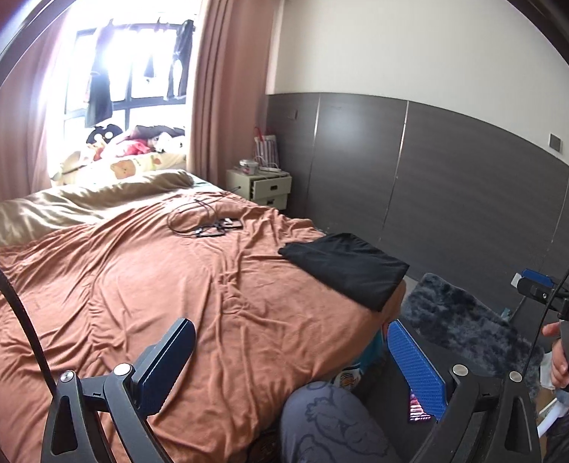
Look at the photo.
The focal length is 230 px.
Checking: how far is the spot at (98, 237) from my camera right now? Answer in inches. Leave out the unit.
28.1

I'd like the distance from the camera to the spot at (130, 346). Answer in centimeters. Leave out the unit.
36.1

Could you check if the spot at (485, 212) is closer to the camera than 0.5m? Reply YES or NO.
NO

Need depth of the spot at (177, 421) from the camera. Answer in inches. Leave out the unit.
9.7

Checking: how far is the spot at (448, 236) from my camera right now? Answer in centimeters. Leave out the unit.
118.1

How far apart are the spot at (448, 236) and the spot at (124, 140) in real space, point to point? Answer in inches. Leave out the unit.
99.7

